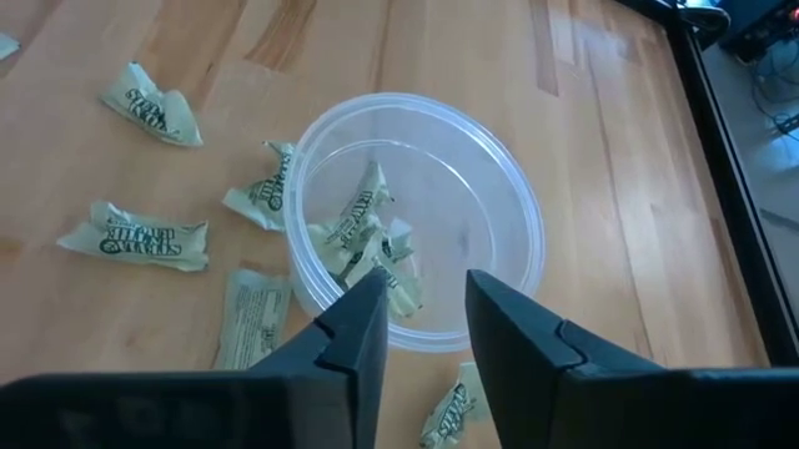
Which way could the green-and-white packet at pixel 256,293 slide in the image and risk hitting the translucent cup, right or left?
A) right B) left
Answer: A) right
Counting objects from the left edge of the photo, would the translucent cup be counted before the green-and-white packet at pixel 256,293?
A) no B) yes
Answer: A) no
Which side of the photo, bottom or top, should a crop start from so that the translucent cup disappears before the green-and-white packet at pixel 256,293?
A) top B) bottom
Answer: A) top
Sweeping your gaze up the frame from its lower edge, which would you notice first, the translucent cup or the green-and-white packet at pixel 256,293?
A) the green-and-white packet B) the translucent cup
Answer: A) the green-and-white packet
